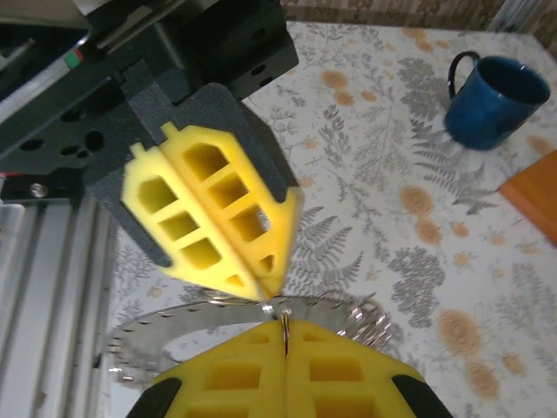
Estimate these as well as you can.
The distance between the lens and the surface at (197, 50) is 112 mm.
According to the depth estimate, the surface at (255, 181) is 100 mm from the camera.
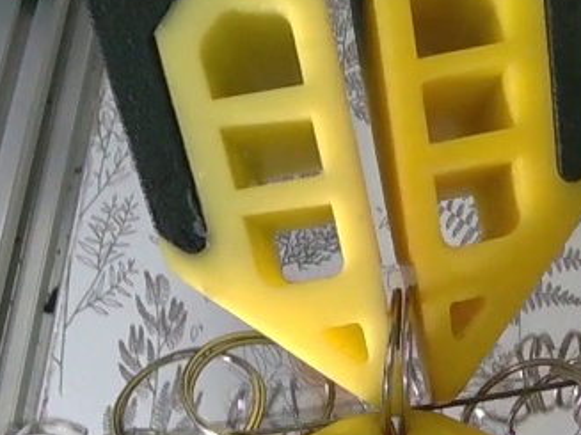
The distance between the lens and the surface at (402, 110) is 82 mm.
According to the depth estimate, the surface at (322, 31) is 80 mm from the camera.
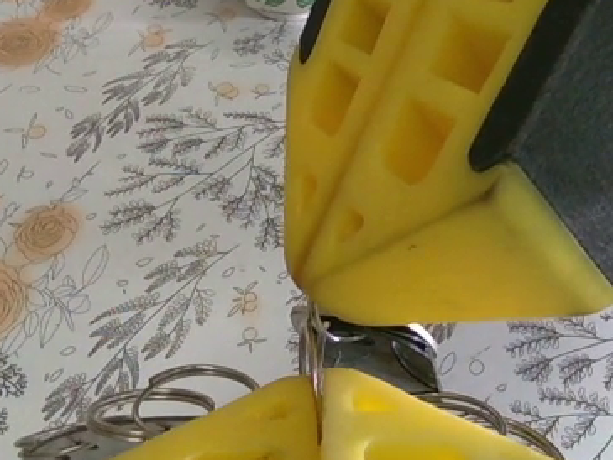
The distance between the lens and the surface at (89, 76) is 354 mm.
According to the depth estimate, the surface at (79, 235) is 293 mm from the camera.
